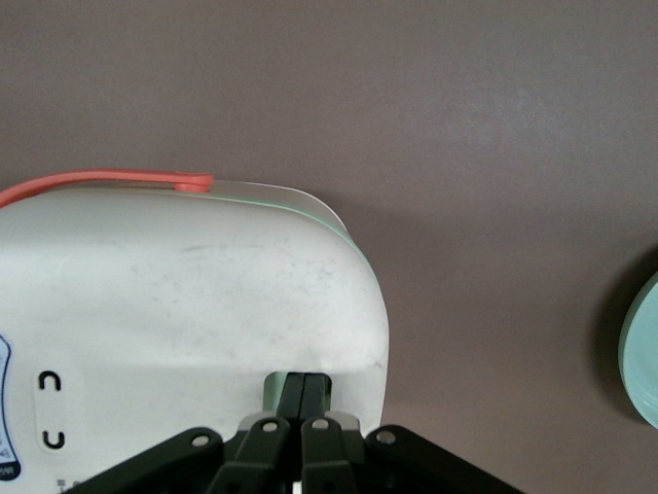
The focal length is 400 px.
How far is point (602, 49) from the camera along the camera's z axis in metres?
0.31

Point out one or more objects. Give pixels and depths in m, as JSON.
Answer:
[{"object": "rice cooker", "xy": [185, 309], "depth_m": 0.139}]

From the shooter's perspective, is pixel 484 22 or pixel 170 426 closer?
pixel 170 426

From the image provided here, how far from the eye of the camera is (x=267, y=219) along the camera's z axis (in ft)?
0.48

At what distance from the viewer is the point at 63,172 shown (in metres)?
0.31

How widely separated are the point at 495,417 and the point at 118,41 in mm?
452

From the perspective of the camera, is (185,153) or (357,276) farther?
(185,153)

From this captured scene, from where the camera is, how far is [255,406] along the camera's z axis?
5.94 inches

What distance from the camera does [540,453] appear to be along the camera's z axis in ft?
1.27

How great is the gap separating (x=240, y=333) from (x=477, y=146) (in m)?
0.26

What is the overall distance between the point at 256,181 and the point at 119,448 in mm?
212

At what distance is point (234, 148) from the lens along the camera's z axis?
0.31 m

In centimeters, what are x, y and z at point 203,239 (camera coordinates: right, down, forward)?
(-4.5, -0.3, 13.8)

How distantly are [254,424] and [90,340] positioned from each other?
7.3 centimetres

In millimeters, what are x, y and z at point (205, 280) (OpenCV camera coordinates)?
(-45, 11, 138)

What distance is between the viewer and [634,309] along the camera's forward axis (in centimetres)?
33.1

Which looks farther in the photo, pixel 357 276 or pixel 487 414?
pixel 487 414

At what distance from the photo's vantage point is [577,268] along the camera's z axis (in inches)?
13.60
